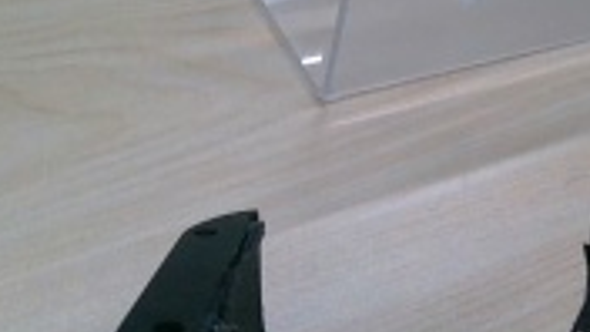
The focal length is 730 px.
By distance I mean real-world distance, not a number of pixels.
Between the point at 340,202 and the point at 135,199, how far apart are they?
1.91 inches

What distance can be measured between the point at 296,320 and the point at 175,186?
0.045 meters

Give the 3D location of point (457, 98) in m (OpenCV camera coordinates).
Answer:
(0.047, -0.019, 0.209)

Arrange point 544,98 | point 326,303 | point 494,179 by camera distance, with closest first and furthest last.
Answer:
point 326,303
point 494,179
point 544,98

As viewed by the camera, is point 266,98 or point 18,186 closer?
point 18,186

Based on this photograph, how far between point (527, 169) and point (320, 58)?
66 mm

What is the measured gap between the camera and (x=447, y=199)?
185 mm

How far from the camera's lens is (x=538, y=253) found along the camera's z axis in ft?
0.582

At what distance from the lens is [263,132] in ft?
0.631

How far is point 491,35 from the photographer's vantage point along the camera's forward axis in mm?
206

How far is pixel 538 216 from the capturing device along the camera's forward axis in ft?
0.606

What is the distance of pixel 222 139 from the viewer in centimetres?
18.9

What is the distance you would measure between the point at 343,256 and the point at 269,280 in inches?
0.73

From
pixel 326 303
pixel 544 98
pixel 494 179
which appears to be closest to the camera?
pixel 326 303

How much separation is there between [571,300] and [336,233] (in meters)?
0.059

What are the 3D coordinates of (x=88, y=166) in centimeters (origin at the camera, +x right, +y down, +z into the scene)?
(-4.9, 0.0, 17.9)

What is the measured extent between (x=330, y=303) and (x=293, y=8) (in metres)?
0.099

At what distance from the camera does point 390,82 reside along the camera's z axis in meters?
0.205

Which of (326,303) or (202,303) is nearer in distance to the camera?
(202,303)

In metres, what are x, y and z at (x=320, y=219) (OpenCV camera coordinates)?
(0.006, 0.013, 0.177)

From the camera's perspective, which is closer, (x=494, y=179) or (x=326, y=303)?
(x=326, y=303)

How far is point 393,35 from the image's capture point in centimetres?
18.8

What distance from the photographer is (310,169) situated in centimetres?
18.6
